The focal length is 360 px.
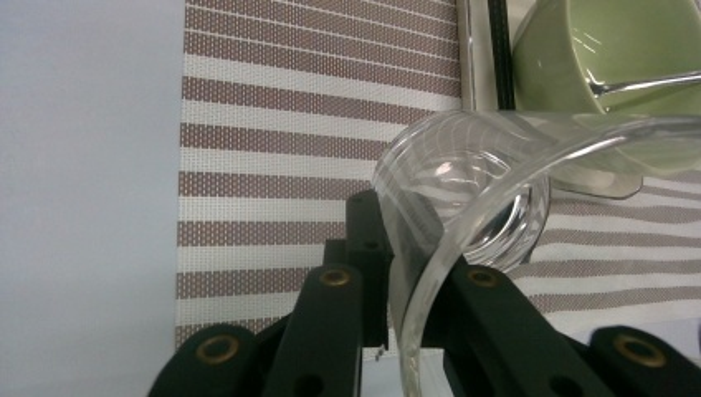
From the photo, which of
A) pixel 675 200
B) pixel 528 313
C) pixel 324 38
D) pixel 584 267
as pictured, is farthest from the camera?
pixel 675 200

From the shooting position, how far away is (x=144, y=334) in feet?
0.49

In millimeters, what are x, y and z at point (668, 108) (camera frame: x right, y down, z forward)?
(197, -56, 220)

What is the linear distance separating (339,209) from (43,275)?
127mm

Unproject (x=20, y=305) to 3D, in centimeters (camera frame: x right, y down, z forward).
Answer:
(-12.7, 4.1, 13.7)

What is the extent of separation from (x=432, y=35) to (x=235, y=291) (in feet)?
0.62

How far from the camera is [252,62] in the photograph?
7.09 inches

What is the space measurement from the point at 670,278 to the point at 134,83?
39.0 cm

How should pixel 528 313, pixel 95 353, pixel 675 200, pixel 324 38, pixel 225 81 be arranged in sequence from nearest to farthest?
pixel 528 313 < pixel 95 353 < pixel 225 81 < pixel 324 38 < pixel 675 200

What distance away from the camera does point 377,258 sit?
0.08m

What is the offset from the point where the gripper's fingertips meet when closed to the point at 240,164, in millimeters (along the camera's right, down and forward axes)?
(-63, -24, 59)

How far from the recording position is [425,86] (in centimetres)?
21.7

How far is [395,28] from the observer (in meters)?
0.21

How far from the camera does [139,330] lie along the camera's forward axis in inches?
5.89

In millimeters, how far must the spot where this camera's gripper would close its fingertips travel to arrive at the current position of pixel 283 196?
78

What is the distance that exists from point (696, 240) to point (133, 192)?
0.42 m

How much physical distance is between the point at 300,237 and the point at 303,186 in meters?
0.03

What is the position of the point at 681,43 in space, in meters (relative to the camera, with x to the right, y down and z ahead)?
(0.204, -0.095, 0.220)

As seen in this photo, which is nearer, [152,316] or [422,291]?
[422,291]

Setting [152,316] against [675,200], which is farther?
[675,200]

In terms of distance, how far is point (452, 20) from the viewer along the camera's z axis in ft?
0.76

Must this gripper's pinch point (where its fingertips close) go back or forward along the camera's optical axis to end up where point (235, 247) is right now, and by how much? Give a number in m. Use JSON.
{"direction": "forward", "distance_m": 0.054}

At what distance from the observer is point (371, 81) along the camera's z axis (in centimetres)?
20.4

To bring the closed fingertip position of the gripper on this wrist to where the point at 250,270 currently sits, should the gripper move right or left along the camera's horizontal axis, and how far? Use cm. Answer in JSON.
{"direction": "left", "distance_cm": 5.7}

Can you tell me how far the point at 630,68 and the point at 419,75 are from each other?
148mm

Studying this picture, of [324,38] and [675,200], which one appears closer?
[324,38]

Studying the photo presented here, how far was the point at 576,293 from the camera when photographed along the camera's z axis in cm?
24.4
